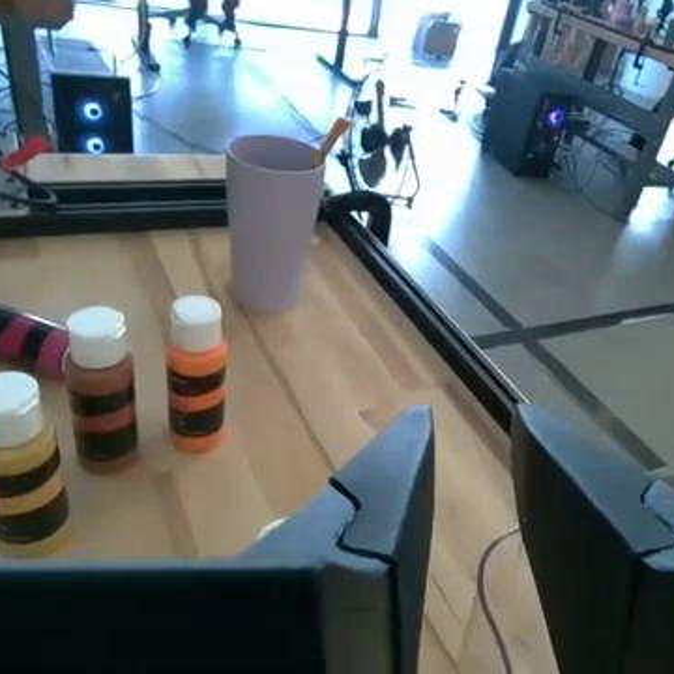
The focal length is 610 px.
Pushing the white cap at x=4, y=394 in a straight line until it touches the orange bottle at x=195, y=345: which way does the white cap at x=4, y=394 travel in the camera's view, left or right? Right.
Suppose the orange bottle at x=195, y=345 moved straight down the image without any sideways drift. Would it end up in the right half of the frame? No.
Splitting the photo down the middle, which half would be wrong to throw away if the white cap at x=4, y=394 is needed, right or left? Left.
